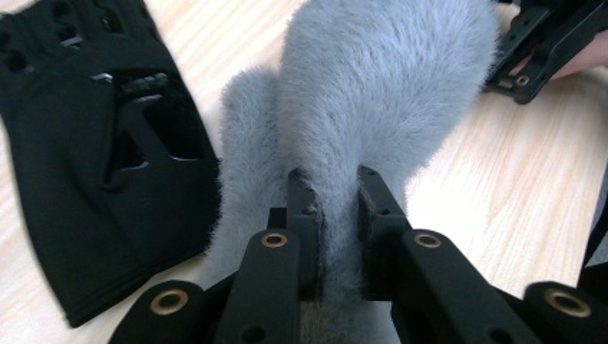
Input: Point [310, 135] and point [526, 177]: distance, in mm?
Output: 196 millimeters.
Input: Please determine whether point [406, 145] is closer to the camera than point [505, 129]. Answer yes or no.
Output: Yes.
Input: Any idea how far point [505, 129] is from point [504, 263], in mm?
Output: 97 millimeters.
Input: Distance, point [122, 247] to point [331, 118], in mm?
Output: 125 millimeters.
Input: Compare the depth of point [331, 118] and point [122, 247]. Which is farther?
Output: Point [122, 247].
